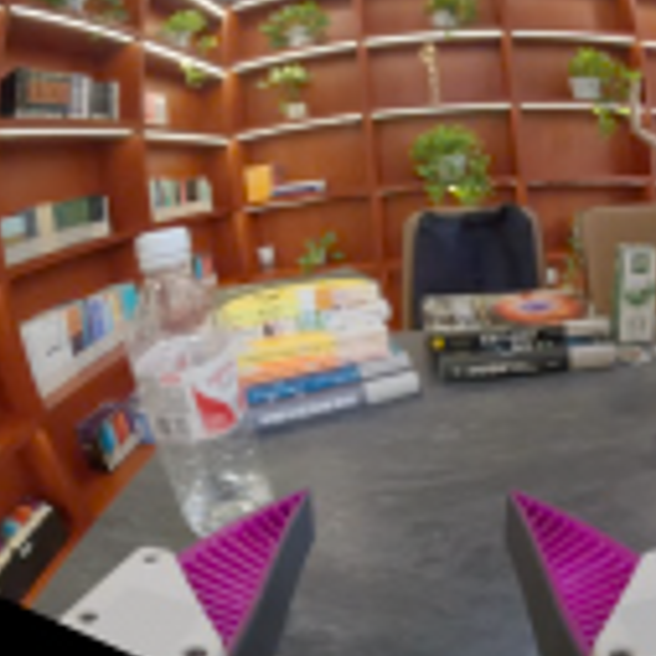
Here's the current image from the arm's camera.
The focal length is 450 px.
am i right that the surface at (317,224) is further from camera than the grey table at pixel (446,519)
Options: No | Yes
Yes
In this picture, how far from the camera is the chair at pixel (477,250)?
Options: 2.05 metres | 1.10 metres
1.10 metres
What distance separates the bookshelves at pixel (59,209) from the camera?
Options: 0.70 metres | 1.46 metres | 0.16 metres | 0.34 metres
1.46 metres
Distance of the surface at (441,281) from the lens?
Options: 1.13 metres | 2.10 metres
1.13 metres
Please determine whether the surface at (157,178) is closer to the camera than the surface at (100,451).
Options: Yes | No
No
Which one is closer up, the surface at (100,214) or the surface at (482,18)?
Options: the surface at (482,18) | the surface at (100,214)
the surface at (100,214)
